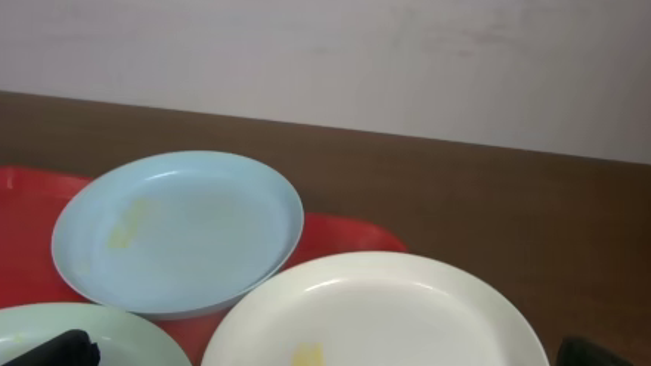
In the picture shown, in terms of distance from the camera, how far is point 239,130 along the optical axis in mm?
600

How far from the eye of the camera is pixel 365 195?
483 millimetres

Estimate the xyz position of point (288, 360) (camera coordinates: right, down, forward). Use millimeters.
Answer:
(-22, 105, 283)

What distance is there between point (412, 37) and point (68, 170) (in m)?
0.406

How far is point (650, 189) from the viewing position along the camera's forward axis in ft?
1.783

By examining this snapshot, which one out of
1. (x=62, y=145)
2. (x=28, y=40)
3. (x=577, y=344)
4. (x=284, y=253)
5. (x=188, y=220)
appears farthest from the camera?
(x=28, y=40)

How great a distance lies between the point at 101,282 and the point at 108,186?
98mm

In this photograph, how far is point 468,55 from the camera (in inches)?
22.36

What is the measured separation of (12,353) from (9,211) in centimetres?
17.8

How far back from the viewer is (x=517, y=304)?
35.9cm

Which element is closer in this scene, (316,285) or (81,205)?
(316,285)

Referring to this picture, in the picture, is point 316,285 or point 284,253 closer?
point 316,285

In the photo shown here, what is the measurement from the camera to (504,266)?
1.310ft

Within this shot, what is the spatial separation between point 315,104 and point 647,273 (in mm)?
400

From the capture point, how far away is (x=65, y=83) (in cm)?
64.4

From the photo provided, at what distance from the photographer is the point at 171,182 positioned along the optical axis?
42.8 cm

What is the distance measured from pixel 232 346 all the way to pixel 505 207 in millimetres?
318

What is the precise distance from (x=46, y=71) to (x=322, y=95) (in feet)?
1.232

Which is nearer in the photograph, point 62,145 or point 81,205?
point 81,205

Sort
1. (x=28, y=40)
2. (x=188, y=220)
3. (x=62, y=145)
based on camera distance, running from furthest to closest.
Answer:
(x=28, y=40), (x=62, y=145), (x=188, y=220)

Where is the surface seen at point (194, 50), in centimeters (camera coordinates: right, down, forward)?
(-16.6, -16.7, 60.2)

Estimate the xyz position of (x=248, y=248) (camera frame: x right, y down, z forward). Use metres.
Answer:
(-0.060, 0.052, 0.377)

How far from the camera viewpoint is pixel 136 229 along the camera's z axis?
38.3 centimetres
